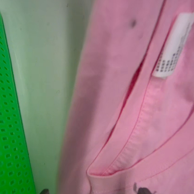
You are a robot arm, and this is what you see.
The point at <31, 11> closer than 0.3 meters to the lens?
Yes.
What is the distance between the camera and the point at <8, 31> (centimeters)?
Around 19.9 centimeters.
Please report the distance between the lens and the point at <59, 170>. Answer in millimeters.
The camera is 166 millimeters from the point at <59, 170>.
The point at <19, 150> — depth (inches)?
About 6.3 inches.
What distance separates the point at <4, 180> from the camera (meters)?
The camera is 0.122 meters from the point at <4, 180>.
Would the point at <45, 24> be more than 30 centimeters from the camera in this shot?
No.
